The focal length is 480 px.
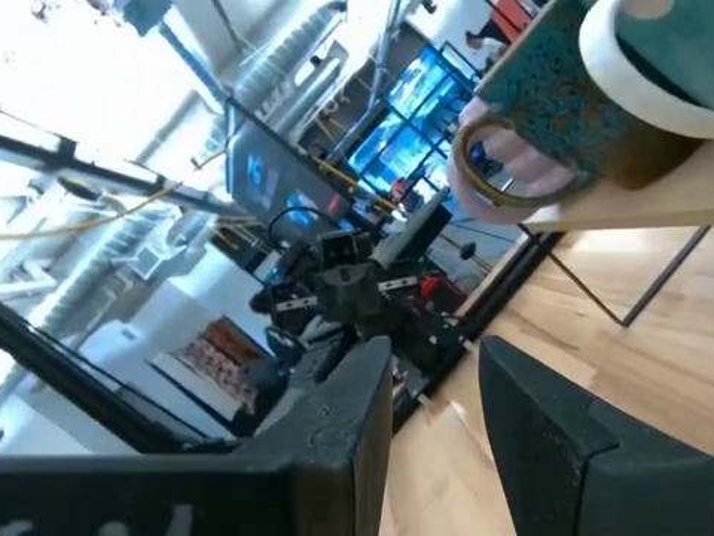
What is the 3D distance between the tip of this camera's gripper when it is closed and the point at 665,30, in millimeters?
159

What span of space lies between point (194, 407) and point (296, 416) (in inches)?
180.47

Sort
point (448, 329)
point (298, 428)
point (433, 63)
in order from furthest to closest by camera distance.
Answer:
point (433, 63) > point (448, 329) > point (298, 428)

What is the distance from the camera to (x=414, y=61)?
4476 millimetres

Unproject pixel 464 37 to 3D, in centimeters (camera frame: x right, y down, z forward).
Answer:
(100.1, -212.6, 439.4)

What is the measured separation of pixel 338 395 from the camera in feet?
0.25

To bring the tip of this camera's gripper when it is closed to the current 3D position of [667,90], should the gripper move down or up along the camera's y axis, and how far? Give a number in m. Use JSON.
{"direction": "up", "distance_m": 0.092}

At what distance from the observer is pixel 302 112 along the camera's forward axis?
454.5cm

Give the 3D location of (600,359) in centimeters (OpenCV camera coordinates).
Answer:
(23.2, 8.7, 44.2)

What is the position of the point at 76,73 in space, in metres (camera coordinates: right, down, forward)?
(-1.650, -1.149, 2.983)

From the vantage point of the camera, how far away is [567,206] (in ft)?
1.16

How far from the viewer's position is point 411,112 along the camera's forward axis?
4.47 metres

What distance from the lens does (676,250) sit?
457 mm

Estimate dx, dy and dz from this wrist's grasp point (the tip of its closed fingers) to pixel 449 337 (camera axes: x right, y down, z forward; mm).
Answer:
(129, 90, 648)

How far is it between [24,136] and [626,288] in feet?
10.70

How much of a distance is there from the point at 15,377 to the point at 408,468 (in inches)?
168.74

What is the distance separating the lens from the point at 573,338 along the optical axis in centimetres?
50.8

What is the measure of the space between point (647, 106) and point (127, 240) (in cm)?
452.8

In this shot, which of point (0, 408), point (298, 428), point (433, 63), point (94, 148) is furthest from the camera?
point (433, 63)

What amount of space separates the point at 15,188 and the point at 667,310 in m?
3.80

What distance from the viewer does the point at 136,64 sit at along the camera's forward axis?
3.30 m

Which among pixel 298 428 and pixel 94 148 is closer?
pixel 298 428

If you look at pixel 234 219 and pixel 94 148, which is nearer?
pixel 94 148

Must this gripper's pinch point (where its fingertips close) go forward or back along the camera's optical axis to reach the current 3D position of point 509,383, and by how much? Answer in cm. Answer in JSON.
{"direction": "back", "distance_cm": 2.7}

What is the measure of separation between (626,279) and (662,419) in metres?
0.21

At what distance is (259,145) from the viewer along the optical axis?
1.22 meters

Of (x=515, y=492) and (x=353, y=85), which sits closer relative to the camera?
(x=515, y=492)
